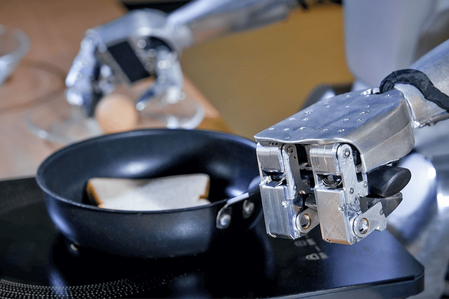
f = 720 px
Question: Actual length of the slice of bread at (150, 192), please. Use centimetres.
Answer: 11.0 centimetres

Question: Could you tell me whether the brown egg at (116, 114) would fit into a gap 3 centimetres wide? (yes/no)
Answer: no

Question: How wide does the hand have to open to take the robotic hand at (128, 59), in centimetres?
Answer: 11.9 centimetres

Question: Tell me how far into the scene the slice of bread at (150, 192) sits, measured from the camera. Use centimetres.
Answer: 66.5 centimetres

